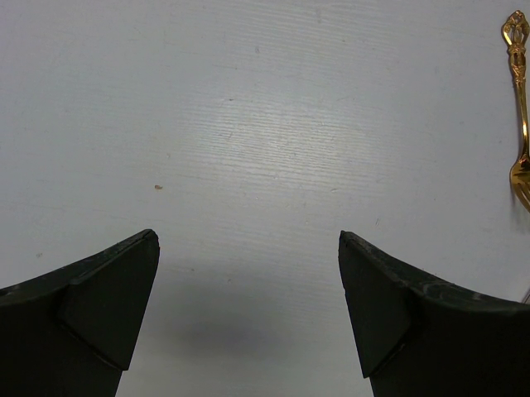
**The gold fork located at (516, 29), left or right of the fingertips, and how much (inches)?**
9.6 to the right

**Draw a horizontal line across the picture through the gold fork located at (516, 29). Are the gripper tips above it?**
no

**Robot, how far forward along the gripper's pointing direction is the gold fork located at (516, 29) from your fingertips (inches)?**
9.2

